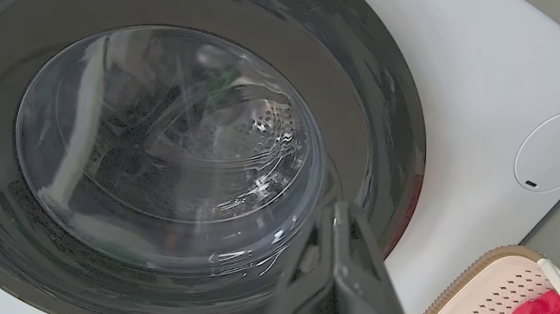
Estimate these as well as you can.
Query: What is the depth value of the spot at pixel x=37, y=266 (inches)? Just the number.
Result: 19.2
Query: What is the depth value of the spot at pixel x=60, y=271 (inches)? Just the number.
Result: 19.7
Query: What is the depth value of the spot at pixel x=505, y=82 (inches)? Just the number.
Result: 16.4
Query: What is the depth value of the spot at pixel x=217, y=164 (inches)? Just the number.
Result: 19.4
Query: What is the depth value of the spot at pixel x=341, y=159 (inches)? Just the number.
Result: 16.9
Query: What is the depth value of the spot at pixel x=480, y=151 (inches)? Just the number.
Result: 18.3
